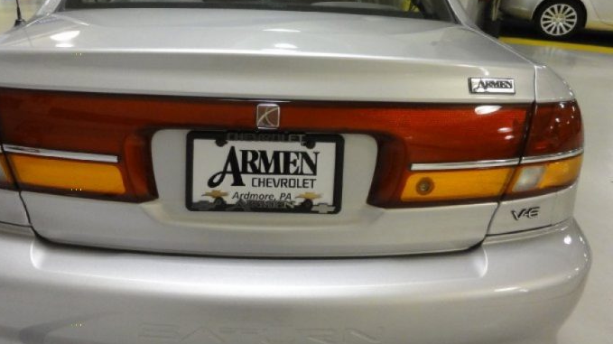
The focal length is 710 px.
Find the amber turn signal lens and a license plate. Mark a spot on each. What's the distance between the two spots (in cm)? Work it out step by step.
Amber turn signal lens: at (67, 175), depth ≈ 149.9 cm
License plate: at (263, 172), depth ≈ 147.9 cm
Gap in the image plane ≈ 41.3 cm
Depth gap = 149.9 − 147.9 = 2.0 cm
Distance = √(gap in the image plane² + depth gap²) = √(41.3² + 2.0²) = 41.3 cm
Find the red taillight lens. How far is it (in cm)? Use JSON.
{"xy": [130, 125], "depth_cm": 145.1}
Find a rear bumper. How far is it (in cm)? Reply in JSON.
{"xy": [251, 311], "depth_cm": 144.6}
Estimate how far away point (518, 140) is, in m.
1.511
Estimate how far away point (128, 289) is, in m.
1.451
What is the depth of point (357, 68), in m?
1.451
